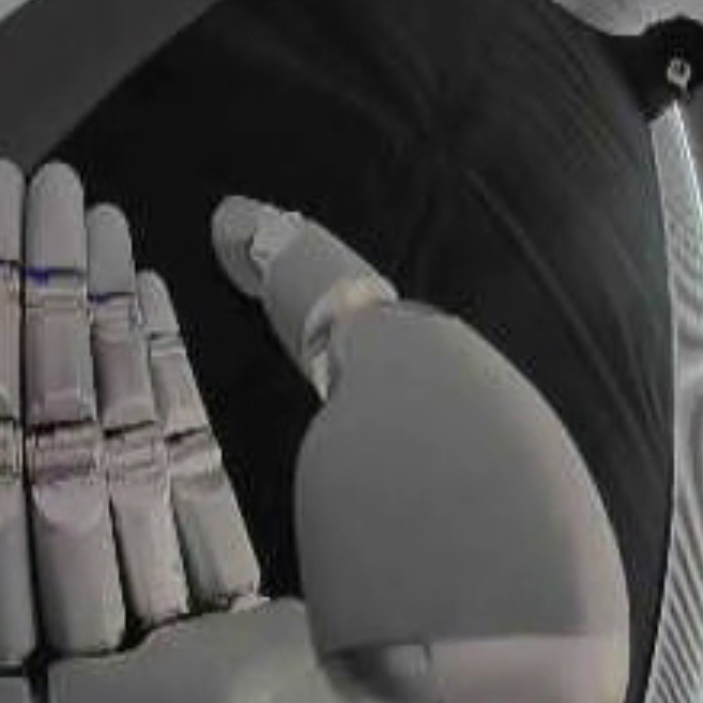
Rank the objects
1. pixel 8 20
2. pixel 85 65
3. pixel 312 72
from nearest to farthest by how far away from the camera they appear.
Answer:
pixel 8 20, pixel 85 65, pixel 312 72

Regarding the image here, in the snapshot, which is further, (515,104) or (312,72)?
(515,104)

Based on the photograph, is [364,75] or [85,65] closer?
[85,65]

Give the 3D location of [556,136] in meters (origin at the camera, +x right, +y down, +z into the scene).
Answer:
(0.795, -0.637, 1.493)

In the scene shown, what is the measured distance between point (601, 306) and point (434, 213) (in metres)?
0.86

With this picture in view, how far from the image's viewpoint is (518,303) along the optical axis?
1131 millimetres

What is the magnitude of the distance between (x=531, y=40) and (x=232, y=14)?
1.36m

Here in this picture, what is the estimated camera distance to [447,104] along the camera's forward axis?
1.12 m

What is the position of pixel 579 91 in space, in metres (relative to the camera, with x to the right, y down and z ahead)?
(1.091, -0.944, 1.766)

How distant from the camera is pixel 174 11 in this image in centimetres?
27.6

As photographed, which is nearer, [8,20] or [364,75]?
[8,20]

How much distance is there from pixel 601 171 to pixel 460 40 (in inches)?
35.63

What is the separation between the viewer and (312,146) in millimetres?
835

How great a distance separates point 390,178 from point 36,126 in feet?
2.66

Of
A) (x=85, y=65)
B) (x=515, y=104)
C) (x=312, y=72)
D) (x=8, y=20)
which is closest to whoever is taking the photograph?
(x=8, y=20)

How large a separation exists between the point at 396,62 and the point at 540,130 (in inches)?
27.03

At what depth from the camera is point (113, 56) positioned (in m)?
0.23

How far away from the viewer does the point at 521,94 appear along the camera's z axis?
1394 millimetres

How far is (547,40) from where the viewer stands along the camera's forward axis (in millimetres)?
1676

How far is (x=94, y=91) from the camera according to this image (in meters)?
0.24

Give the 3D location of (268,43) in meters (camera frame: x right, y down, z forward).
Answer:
(-0.159, -0.525, 0.816)

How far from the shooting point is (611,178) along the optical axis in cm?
177.5

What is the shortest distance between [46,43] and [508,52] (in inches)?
64.26
